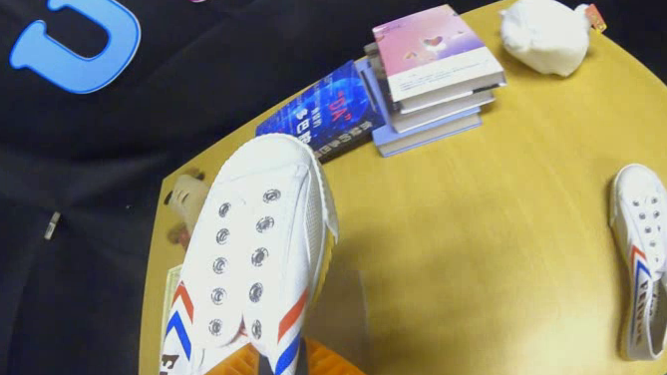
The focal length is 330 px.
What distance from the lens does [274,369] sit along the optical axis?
0.108 m

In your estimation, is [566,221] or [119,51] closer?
[566,221]

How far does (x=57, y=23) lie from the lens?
0.450m

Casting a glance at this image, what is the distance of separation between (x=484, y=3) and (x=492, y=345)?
878 mm

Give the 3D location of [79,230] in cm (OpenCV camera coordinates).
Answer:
(-87.0, 15.8, 87.3)

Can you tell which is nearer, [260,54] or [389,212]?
[389,212]

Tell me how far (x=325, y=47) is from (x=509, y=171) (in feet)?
1.776

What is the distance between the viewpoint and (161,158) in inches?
35.10

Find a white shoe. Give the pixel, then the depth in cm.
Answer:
(248,247), 14.7 cm

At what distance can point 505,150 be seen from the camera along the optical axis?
1.349 feet

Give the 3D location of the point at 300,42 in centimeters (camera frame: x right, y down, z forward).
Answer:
(-6.5, -39.1, 69.6)

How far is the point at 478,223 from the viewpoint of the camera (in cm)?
38.0

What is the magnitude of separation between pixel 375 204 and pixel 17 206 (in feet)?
3.593

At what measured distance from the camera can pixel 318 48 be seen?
71.9 centimetres

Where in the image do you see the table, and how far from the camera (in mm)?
[489,257], 349 mm

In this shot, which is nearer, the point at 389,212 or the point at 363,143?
the point at 389,212

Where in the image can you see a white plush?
(544, 36)

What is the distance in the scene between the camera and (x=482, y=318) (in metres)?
0.311

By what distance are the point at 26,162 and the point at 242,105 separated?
0.755 meters

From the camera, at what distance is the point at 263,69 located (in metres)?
0.733
